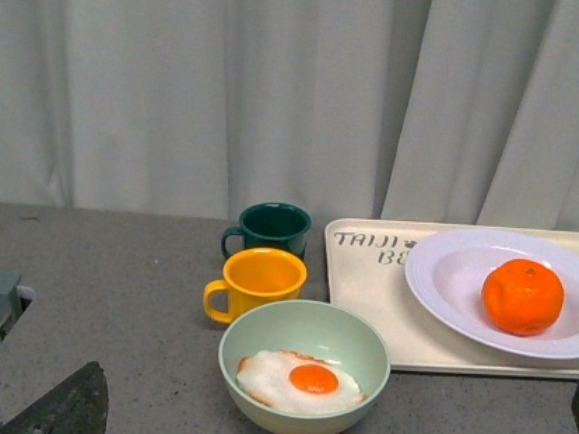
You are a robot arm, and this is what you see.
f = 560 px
From the viewpoint of this photo, the orange is 20.6 in away.
In reality, the orange is 2.9 in wide.
